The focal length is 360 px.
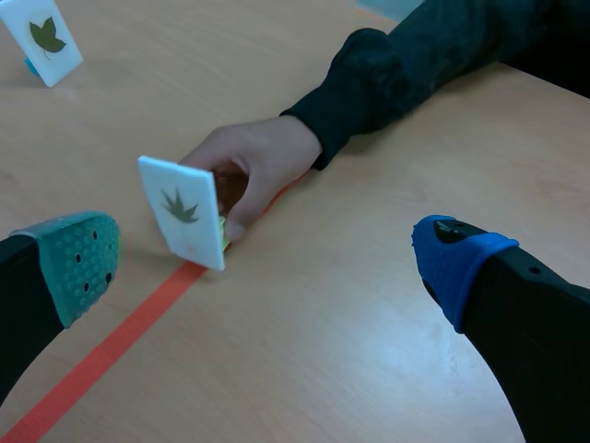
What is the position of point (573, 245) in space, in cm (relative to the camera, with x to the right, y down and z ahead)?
(26.4, 2.4, 34.4)

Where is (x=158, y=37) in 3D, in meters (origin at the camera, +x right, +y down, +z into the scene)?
(-0.196, -0.251, 0.491)

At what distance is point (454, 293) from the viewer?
9.6 cm

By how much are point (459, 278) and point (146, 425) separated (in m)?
0.248

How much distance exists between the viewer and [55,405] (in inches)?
9.80

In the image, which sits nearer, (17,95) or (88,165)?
(88,165)

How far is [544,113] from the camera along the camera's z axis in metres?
0.447

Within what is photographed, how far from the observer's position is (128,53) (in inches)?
18.41

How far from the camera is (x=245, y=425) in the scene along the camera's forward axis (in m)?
0.249

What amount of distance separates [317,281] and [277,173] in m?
0.097

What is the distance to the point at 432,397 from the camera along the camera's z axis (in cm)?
26.6

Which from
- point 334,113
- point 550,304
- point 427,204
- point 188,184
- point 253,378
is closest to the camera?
point 550,304

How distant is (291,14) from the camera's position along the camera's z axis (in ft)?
1.777

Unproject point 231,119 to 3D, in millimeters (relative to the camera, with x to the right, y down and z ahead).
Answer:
(-79, -115, 413)

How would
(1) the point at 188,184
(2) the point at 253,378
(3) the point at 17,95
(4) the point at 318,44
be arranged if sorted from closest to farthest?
(1) the point at 188,184 → (2) the point at 253,378 → (3) the point at 17,95 → (4) the point at 318,44

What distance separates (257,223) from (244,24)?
0.341m

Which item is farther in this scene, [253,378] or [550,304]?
[253,378]

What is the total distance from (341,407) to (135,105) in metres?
0.382

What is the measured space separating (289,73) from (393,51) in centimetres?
15.8

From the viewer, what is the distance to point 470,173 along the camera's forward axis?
0.388 m

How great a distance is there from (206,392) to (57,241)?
0.700ft

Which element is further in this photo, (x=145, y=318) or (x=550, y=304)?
(x=145, y=318)

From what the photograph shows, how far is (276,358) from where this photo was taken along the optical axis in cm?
27.5
